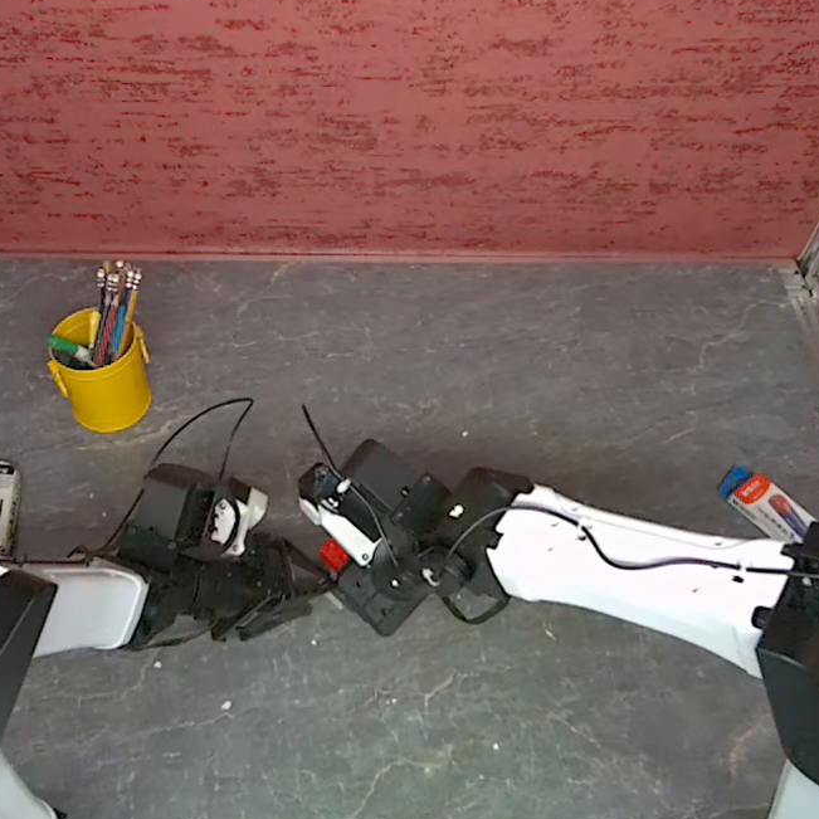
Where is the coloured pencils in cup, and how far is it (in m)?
(118, 284), 0.970 m
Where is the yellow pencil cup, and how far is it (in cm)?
(105, 395), 101.0 cm
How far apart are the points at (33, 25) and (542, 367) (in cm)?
71.1
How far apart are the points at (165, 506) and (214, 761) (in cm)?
25.6
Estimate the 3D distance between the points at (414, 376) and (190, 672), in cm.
43.3
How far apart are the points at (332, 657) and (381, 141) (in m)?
0.598
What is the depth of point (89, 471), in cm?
102.8
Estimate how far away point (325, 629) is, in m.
0.913
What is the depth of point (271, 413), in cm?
107.8
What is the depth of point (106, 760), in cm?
83.3
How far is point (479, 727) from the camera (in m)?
0.852
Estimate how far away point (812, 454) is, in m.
1.049
